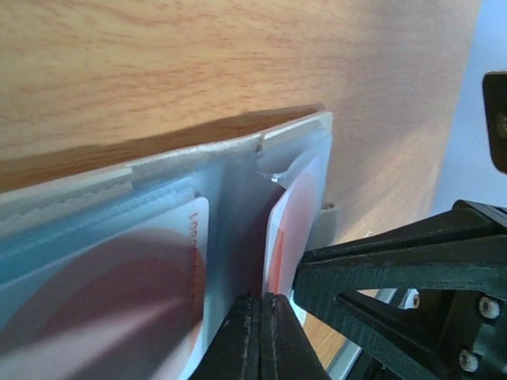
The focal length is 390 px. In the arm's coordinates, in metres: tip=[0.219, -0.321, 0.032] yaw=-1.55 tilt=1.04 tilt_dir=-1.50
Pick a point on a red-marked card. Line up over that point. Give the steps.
Red-marked card: at (286, 231)
Spot straight below the gripper: (204, 292)
Error right in the image: about 0.031 m
Error up in the image: about 0.004 m
Image right, in the arm's axes = (cos(yaw), sin(yaw)) = (cos(-1.55), sin(-1.55)) = (0.021, -1.000)
Image up, in the arm's axes = (-sin(yaw), cos(yaw)) = (1.000, 0.021)
Move = error right * image right + error up * image up = 0.031 * (0.021, -1.000) + 0.004 * (1.000, 0.021) = (0.005, -0.031) m
New position = tip + move = (0.219, -0.321) + (0.005, -0.031) = (0.224, -0.352) m
Distance to move = sqrt(0.005^2 + (-0.031)^2) = 0.031 m
Lined up already (within 0.02 m)? 0.031 >= 0.02, so no
